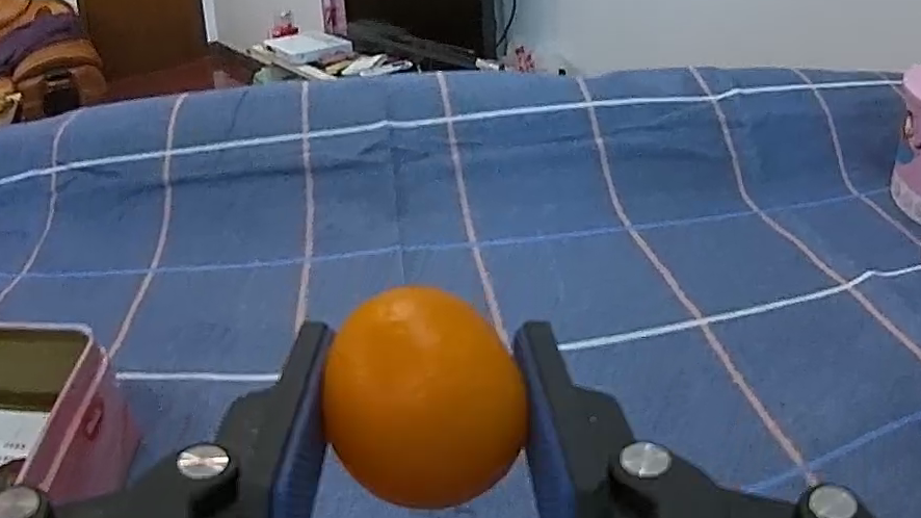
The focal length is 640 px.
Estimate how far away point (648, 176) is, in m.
0.37
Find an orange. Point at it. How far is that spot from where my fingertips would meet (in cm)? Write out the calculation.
Where the fingertips would meet: pixel (422, 345), depth ~ 13.1 cm
Orange: pixel (424, 426), depth ~ 9.0 cm
Forward = object depth - fingertip depth = 9.0 - 13.1 = -4.1 cm
Right of the fingertips ~ 0.0 cm
Down from the fingertips ~ 0.2 cm
Distance = sqrt(forward**2 + right**2 + down**2) = sqrt((-4.1)**2 + 0.0**2 + 0.2**2) = 4.1 cm
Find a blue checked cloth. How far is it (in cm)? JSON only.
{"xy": [547, 198], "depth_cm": 36.6}
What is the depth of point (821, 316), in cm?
24.9
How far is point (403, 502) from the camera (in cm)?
9.4
